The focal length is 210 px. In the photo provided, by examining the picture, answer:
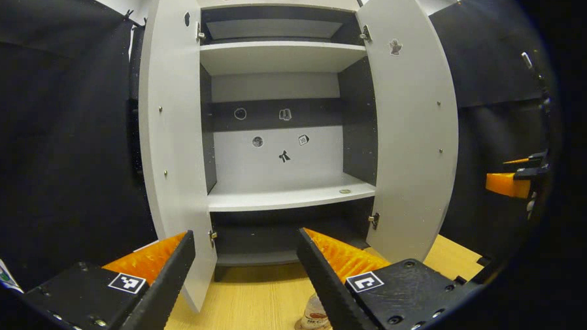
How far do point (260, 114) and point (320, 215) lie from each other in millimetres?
500

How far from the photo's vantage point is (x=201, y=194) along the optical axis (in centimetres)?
40.0

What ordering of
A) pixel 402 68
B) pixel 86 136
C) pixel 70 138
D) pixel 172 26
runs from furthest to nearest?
pixel 86 136 > pixel 70 138 > pixel 402 68 > pixel 172 26

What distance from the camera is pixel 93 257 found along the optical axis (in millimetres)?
504

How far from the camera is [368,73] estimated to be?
20.43 inches

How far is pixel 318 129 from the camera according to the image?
752mm

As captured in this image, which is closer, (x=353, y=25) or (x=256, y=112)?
(x=353, y=25)

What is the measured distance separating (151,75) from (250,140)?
527 millimetres

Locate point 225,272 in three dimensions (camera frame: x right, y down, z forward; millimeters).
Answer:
(-204, 426, 603)

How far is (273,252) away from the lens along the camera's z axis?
57.1cm

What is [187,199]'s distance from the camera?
0.31 m

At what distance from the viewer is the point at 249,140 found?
0.71 m

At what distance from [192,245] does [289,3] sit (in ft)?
2.08

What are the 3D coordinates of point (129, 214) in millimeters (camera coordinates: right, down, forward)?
(-811, 325, 802)

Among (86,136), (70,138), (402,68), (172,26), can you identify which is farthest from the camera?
(86,136)

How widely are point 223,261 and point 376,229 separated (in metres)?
0.43

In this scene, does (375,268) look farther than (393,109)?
No

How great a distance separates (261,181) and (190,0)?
0.66m

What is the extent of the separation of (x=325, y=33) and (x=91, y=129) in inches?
41.57

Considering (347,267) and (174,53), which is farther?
(174,53)

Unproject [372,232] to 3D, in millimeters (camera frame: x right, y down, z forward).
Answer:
(241, 227, 563)

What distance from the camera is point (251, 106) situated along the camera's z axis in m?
0.68

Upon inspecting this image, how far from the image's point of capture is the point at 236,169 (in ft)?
2.37
